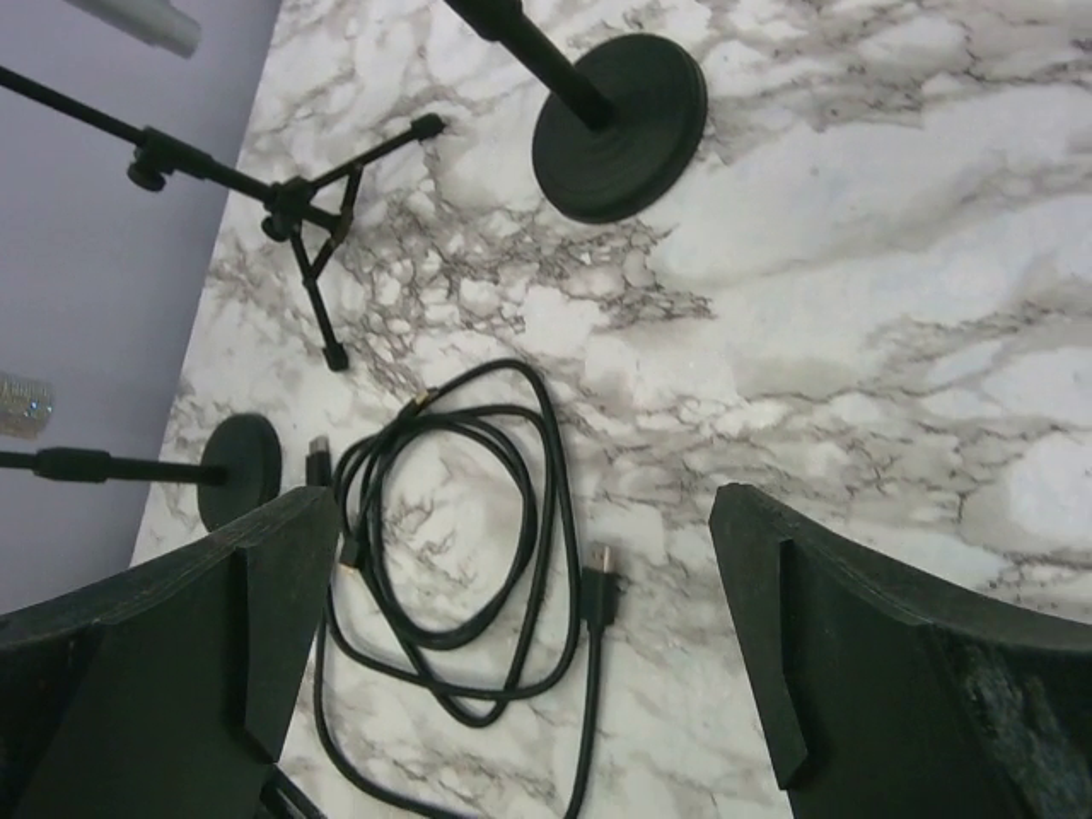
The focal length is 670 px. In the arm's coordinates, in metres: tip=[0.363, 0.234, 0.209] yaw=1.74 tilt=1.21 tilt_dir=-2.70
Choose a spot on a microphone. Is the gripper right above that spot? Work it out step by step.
Microphone: pixel (24, 396)
Spot straight below the gripper: (789, 541)
Error right in the image ≈ -0.420 m
Error up in the image ≈ 0.101 m
Image right, in the arm's axes = (cos(yaw), sin(yaw)) = (cos(1.74), sin(1.74)) = (-0.168, 0.986)
Image up, in the arm's axes = (-sin(yaw), cos(yaw)) = (-0.986, -0.168)
Move = error right × image right + error up × image up = -0.420 × (-0.168, 0.986) + 0.101 × (-0.986, -0.168) = (-0.029, -0.431) m
New position = tip + move = (0.363, 0.234) + (-0.029, -0.431) = (0.334, -0.197) m
Length of the move = √((-0.029)² + (-0.431)²) = 0.432 m
Lined up (within 0.02 m)? 0.432 ≥ 0.02, so no
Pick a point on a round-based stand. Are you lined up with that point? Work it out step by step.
Round-based stand: pixel (604, 174)
Spot straight below the gripper: (789, 541)
Error right in the image ≈ -0.074 m
Error up in the image ≈ 0.202 m
Image right, in the arm's axes = (cos(yaw), sin(yaw)) = (cos(1.74), sin(1.74)) = (-0.168, 0.986)
Image up, in the arm's axes = (-sin(yaw), cos(yaw)) = (-0.986, -0.168)
Move = error right × image right + error up × image up = -0.074 × (-0.168, 0.986) + 0.202 × (-0.986, -0.168) = (-0.187, -0.107) m
New position = tip + move = (0.363, 0.234) + (-0.187, -0.107) = (0.176, 0.127) m
Length of the move = √((-0.187)² + (-0.107)²) = 0.215 m
Lined up (within 0.02 m)? 0.215 ≥ 0.02, so no
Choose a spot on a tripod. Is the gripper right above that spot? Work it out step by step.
Tripod: pixel (161, 154)
Spot straight below the gripper: (789, 541)
Error right in the image ≈ -0.311 m
Error up in the image ≈ 0.242 m
Image right, in the arm's axes = (cos(yaw), sin(yaw)) = (cos(1.74), sin(1.74)) = (-0.168, 0.986)
Image up, in the arm's axes = (-sin(yaw), cos(yaw)) = (-0.986, -0.168)
Move = error right × image right + error up × image up = -0.311 × (-0.168, 0.986) + 0.242 × (-0.986, -0.168) = (-0.186, -0.347) m
New position = tip + move = (0.363, 0.234) + (-0.186, -0.347) = (0.177, -0.113) m
Length of the move = √((-0.186)² + (-0.347)²) = 0.394 m
Lined up (within 0.02 m)? 0.394 ≥ 0.02, so no
